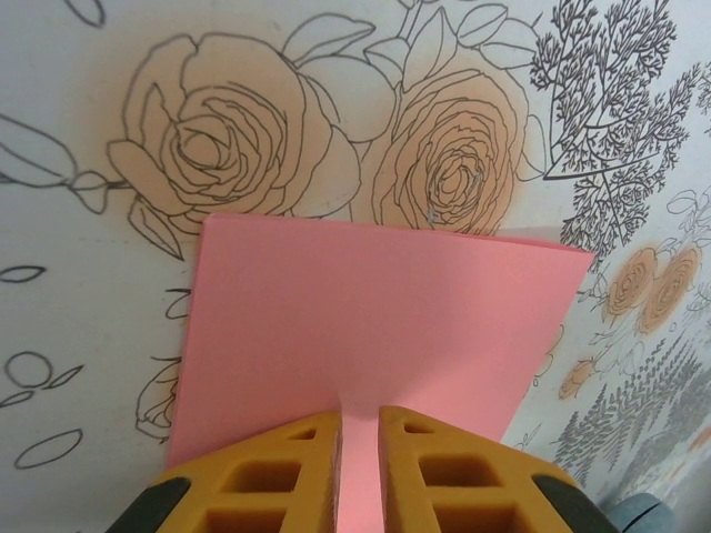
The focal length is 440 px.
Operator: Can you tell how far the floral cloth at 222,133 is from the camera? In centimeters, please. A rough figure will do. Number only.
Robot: 6
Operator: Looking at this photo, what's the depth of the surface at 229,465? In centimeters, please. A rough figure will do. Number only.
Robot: 7
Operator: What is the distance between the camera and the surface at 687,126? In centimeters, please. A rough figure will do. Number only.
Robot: 12
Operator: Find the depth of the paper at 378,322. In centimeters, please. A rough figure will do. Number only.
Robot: 9
